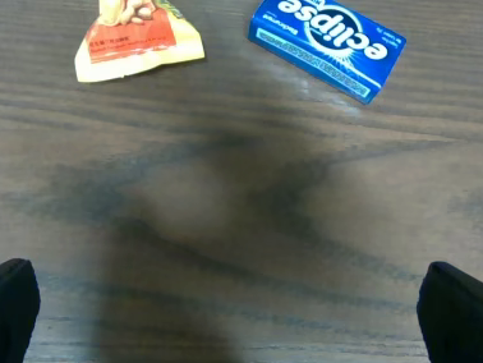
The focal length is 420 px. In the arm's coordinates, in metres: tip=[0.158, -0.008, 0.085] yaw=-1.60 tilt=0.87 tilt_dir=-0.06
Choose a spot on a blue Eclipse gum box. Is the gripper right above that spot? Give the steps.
Blue Eclipse gum box: at (312, 31)
Where the gripper would land: (212, 298)
Error right in the picture ≈ 0.048 m
Error up in the picture ≈ 0.129 m
Picture right, in the arm's axes = (cos(yaw), sin(yaw)) = (cos(-1.60), sin(-1.60)) = (-0.029, -1.000)
Picture up, in the arm's axes = (-sin(yaw), cos(yaw)) = (1.000, -0.029)
Move = error right · picture right + error up · picture up = 0.048 · (-0.029, -1.000) + 0.129 · (1.000, -0.029) = (0.128, -0.052) m
Goal = tip + move = (0.158, -0.008) + (0.128, -0.052) = (0.286, -0.060) m
Distance to move = √(0.128² + (-0.052)²) = 0.138 m
Lined up (within 0.02 m)? 0.138 ≥ 0.02, so no
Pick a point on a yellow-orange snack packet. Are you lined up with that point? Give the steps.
Yellow-orange snack packet: at (141, 37)
Where the gripper would land: (212, 298)
Error right in the picture ≈ -0.040 m
Error up in the picture ≈ 0.122 m
Picture right, in the arm's axes = (cos(yaw), sin(yaw)) = (cos(-1.60), sin(-1.60)) = (-0.029, -1.000)
Picture up, in the arm's axes = (-sin(yaw), cos(yaw)) = (1.000, -0.029)
Move = error right · picture right + error up · picture up = -0.040 · (-0.029, -1.000) + 0.122 · (1.000, -0.029) = (0.123, 0.036) m
Goal = tip + move = (0.158, -0.008) + (0.123, 0.036) = (0.281, 0.028) m
Distance to move = √(0.123² + 0.036²) = 0.128 m
Lined up (within 0.02 m)? 0.128 ≥ 0.02, so no
